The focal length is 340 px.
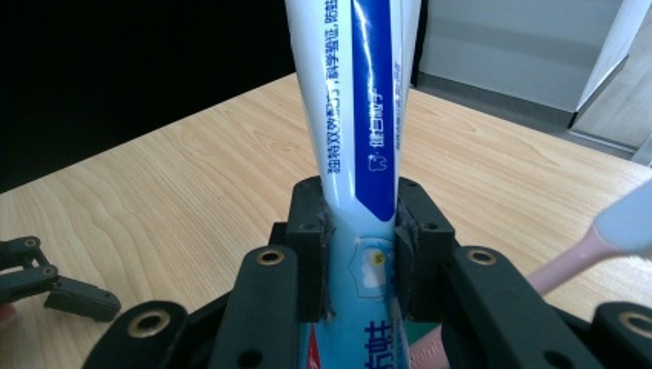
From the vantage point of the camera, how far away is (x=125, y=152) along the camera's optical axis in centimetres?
38.6

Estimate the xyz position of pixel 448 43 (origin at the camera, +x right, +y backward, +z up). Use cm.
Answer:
(55.8, -151.3, 63.8)

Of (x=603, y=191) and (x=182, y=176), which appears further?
(x=182, y=176)

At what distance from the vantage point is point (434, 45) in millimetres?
1563

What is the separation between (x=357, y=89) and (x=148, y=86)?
0.62 m

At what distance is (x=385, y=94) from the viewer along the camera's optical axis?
0.08 metres

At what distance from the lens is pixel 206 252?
0.26m

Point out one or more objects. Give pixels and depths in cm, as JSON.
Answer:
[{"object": "toothpaste tube", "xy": [362, 116], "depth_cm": 7.7}]

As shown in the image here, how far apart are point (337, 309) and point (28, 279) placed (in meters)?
0.21

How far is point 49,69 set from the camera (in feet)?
1.60

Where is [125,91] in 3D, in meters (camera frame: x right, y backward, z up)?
(-0.339, -0.563, 0.157)

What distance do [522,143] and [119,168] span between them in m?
0.42

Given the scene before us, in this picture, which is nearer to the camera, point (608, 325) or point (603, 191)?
point (608, 325)

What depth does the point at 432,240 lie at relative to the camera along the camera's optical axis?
7.2 cm

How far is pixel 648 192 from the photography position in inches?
3.08

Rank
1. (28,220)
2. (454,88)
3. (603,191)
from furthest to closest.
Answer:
(454,88) → (28,220) → (603,191)

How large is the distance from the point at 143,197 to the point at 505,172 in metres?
0.34

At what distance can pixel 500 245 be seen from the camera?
245 mm
